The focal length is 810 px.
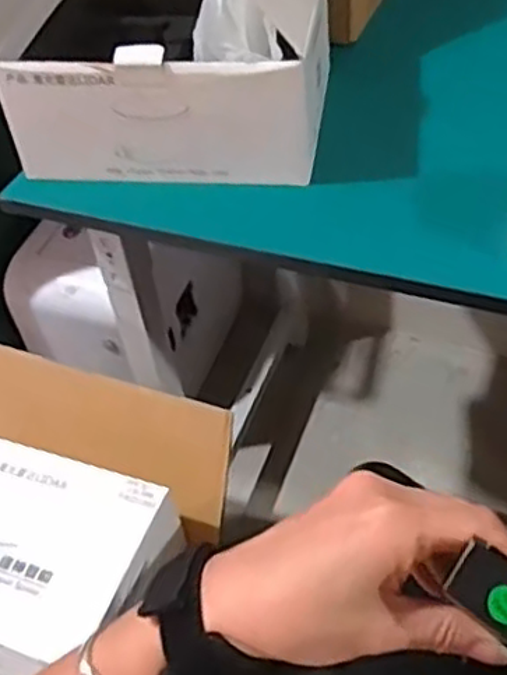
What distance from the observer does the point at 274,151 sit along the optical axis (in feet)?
2.228

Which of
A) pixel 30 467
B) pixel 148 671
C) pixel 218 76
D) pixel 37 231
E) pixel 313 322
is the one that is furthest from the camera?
pixel 313 322

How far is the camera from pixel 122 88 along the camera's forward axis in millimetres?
650

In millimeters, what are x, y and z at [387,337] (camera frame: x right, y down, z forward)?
(254, -1, 1538)

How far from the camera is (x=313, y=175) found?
721 mm

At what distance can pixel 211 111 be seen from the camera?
0.653 metres

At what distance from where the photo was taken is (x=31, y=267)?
1219 mm

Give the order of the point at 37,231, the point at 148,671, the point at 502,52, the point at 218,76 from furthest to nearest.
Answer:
the point at 37,231
the point at 502,52
the point at 218,76
the point at 148,671

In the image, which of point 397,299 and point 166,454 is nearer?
point 166,454

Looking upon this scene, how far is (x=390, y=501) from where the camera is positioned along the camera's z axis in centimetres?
35.3

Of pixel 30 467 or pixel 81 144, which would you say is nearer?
pixel 81 144

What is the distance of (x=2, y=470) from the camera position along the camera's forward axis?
96.3 centimetres

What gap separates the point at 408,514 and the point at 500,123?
0.517 meters

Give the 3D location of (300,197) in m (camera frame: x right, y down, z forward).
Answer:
(0.043, -0.127, 0.726)

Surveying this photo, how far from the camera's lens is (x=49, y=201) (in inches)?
29.26

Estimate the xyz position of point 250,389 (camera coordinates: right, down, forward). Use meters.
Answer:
(-0.004, 0.084, 1.361)

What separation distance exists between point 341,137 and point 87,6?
282mm

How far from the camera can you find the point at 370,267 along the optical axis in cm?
72.7

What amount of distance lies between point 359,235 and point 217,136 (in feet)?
0.518

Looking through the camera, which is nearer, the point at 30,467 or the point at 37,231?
the point at 30,467

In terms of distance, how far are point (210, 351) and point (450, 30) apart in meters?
0.808

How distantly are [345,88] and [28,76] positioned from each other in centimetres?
31.8

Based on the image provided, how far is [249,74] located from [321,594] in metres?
0.417
